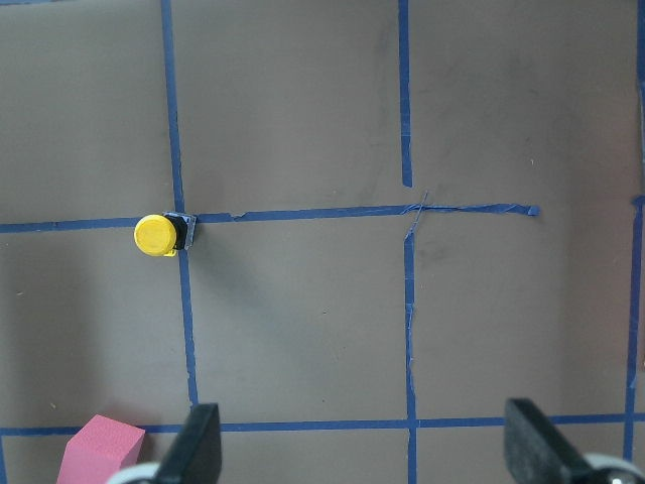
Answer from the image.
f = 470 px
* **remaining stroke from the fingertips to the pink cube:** 12.1 inches
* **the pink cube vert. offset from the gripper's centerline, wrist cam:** 7.4 inches down
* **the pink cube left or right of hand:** left
